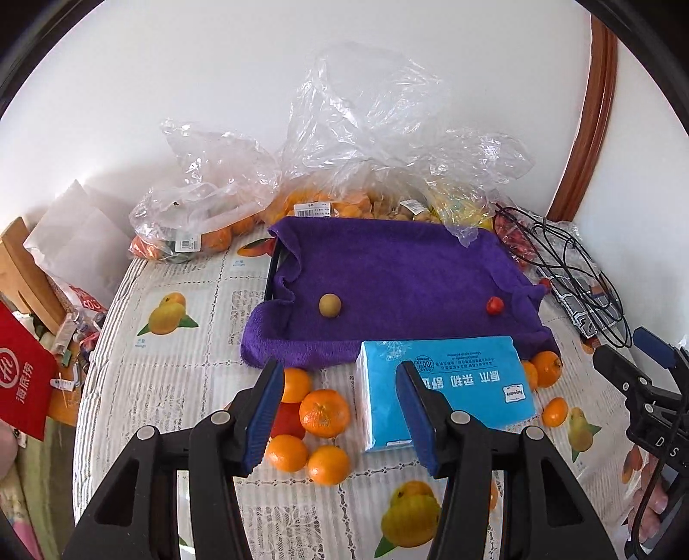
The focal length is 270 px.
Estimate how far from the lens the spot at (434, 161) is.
About 289 mm.
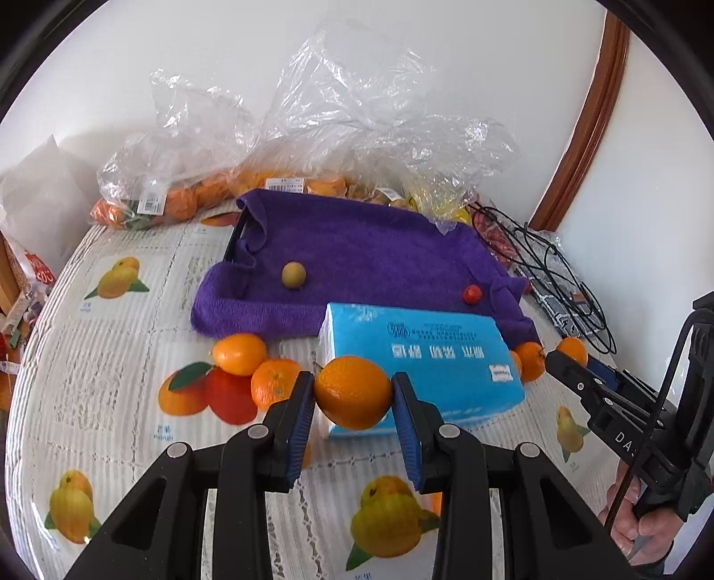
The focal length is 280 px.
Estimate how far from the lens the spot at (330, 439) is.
About 183 mm.
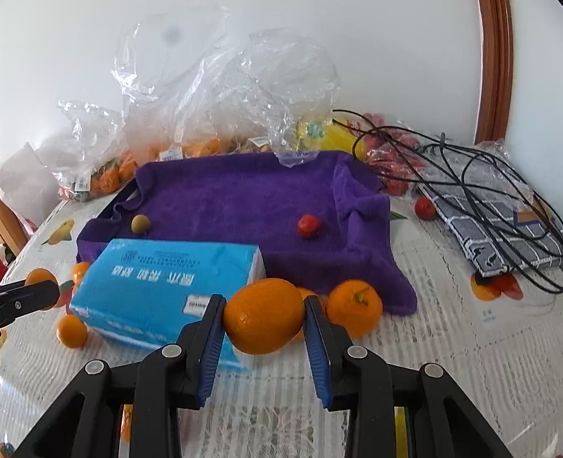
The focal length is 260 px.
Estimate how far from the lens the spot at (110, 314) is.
About 152 mm.
